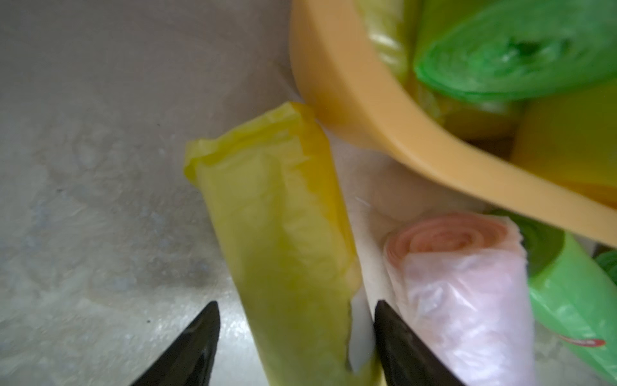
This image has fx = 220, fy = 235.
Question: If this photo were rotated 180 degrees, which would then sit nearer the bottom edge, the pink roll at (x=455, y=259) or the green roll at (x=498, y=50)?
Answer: the green roll

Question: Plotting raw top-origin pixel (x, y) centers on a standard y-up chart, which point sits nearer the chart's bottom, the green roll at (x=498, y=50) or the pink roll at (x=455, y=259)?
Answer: the green roll

